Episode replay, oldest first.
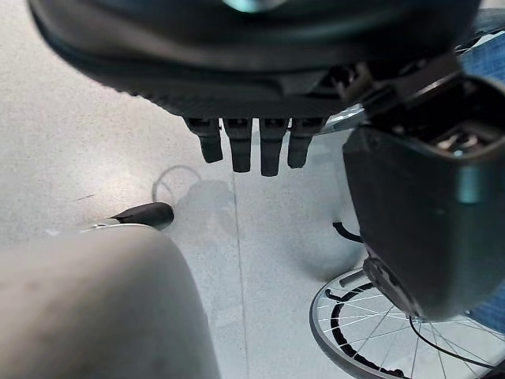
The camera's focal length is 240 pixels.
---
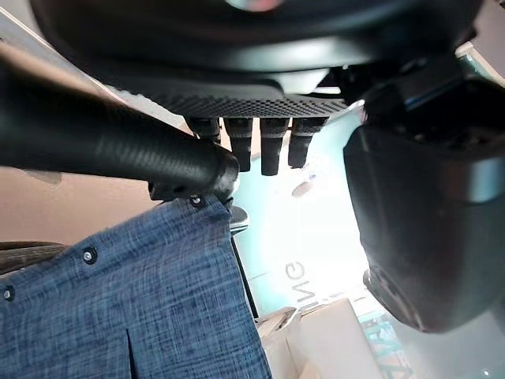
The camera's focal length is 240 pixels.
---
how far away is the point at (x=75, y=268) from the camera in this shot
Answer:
8.8 inches
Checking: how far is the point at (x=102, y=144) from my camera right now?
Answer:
2.7 inches
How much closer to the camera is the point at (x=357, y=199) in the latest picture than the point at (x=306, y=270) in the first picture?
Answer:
23.3 inches
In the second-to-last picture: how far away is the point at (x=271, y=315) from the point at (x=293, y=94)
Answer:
26.3 inches
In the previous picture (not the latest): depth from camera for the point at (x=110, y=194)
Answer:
21.1 inches
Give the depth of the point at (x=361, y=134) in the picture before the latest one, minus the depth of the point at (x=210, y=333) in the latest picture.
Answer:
-4.2 inches
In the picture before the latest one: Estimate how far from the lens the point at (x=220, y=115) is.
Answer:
3.1 inches
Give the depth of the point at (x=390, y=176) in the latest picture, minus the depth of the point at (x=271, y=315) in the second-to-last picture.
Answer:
-22.8 inches
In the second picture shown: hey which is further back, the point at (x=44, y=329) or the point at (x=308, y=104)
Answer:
the point at (x=44, y=329)
